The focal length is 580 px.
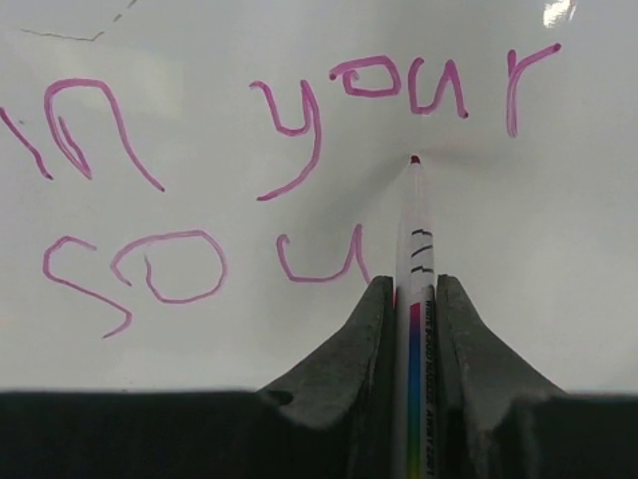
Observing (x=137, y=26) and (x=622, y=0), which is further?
(x=137, y=26)

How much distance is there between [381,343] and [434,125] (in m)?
0.11

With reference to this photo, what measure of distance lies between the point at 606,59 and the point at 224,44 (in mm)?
119

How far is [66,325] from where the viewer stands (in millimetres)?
266

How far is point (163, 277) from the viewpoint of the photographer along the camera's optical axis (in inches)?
9.60

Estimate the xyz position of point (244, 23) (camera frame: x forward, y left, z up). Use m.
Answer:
(0.176, 0.022, 0.064)

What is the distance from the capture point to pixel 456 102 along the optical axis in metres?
0.18

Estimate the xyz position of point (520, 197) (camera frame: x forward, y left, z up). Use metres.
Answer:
(0.202, -0.073, 0.015)

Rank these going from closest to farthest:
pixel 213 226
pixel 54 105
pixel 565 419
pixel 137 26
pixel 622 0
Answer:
pixel 565 419
pixel 622 0
pixel 137 26
pixel 54 105
pixel 213 226

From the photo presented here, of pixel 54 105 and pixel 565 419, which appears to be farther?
pixel 54 105

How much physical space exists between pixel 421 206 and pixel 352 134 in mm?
39

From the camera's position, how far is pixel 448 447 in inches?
3.22

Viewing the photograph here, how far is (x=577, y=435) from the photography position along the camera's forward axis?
0.03 m

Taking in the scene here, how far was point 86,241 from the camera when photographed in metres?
0.24

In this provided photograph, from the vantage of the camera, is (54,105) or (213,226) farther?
(213,226)

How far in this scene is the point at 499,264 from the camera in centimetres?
22.1

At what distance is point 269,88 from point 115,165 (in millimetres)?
63

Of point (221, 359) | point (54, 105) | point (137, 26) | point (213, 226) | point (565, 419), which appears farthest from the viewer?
point (221, 359)

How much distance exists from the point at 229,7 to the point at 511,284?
0.15 meters

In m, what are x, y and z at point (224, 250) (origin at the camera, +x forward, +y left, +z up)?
(0.232, 0.035, -0.004)

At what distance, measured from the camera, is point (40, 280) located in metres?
0.25

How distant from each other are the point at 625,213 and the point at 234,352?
0.17 meters

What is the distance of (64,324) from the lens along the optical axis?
26.6 cm
